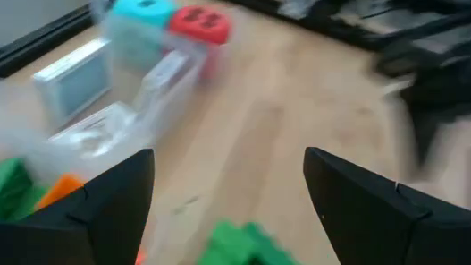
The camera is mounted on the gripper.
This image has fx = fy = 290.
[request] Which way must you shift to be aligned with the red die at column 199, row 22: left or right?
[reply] Left.
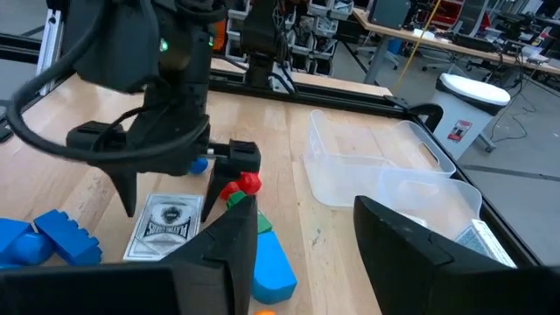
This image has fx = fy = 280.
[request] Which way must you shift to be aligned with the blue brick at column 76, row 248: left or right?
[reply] Left.
